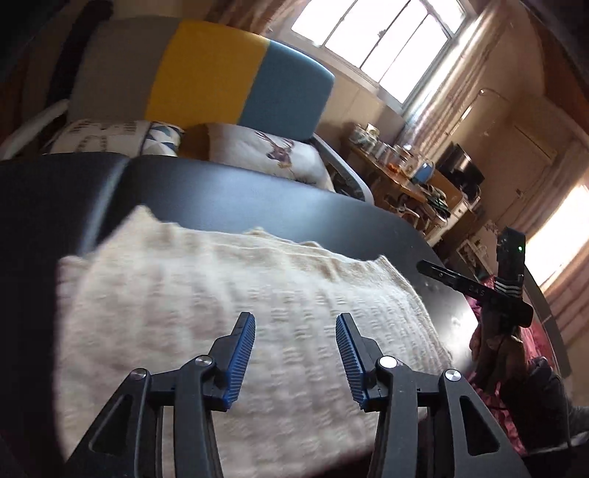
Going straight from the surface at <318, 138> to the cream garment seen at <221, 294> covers 1034 mm.
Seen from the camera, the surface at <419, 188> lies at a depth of 1543 mm.
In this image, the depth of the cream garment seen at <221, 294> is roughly 205 mm.
